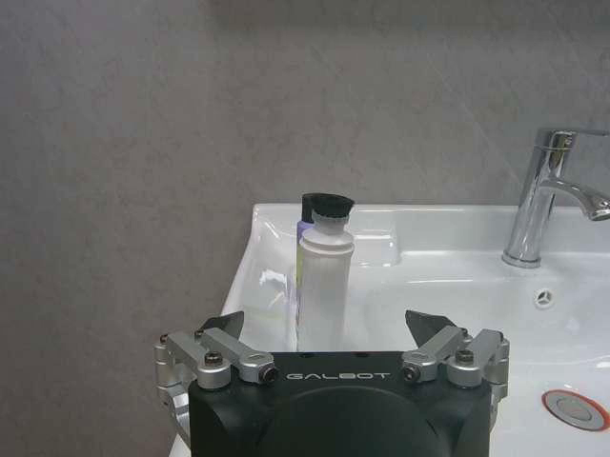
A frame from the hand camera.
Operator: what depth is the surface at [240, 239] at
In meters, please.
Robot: From where the picture was taken, the surface at [240, 239] is about 0.600 meters away.
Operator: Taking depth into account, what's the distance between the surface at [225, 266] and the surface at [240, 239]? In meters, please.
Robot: A straight line from the surface at [225, 266] to the surface at [240, 239] would be 0.054 meters long.
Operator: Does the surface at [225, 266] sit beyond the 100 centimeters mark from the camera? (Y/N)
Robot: N
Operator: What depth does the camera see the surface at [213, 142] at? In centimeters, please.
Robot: Seen from the camera, the surface at [213, 142] lies at a depth of 55.0 centimeters.
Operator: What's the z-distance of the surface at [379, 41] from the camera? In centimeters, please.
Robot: The distance between the lens and the surface at [379, 41] is 51.3 centimeters.
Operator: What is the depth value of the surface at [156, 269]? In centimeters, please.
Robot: In this image, the depth of the surface at [156, 269] is roughly 61.4 centimeters.
